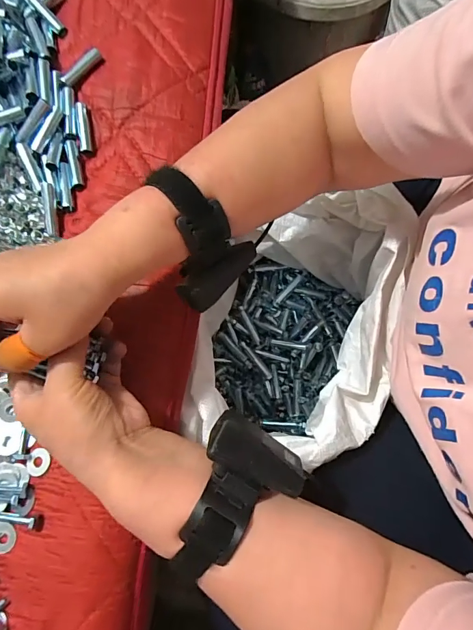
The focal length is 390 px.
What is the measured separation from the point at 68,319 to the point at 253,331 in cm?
31.5

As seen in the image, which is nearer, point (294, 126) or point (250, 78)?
point (294, 126)

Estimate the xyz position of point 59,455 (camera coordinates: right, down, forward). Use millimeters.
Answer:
(-118, 93, 260)

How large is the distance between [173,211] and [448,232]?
18.3cm

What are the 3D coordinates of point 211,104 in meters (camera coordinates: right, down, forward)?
(-0.026, -0.218, 0.404)

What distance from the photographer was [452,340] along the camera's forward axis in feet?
0.815

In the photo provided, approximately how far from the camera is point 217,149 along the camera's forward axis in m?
0.269

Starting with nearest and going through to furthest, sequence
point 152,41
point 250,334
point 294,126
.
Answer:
point 294,126, point 152,41, point 250,334

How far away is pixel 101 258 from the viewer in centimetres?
24.7

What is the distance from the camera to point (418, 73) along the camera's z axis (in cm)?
22.0

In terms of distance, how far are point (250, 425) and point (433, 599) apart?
143 millimetres

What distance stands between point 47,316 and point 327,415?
0.854 ft

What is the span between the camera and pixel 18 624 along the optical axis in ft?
0.963

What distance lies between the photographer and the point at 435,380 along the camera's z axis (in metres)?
0.270

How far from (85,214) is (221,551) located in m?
0.307

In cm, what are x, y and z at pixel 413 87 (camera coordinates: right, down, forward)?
(10.0, -12.9, 22.2)

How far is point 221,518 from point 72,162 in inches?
13.30

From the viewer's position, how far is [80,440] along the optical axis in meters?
0.251

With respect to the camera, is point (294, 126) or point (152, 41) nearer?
point (294, 126)

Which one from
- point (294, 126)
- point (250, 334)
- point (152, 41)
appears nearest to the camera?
point (294, 126)

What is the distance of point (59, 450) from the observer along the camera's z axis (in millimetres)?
259

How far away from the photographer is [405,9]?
22.30 inches

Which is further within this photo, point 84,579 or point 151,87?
point 151,87
